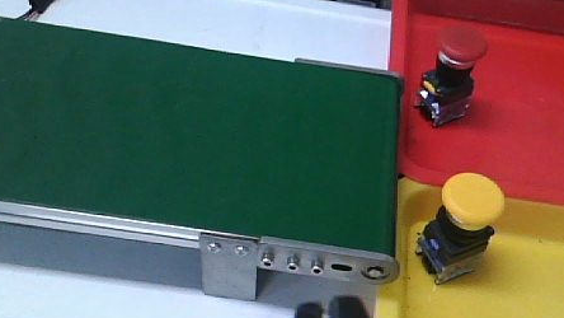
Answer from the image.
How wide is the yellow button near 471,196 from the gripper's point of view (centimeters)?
I'd put it at 4 centimeters.

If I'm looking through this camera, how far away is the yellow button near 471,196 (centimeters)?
I'd say 37 centimeters.

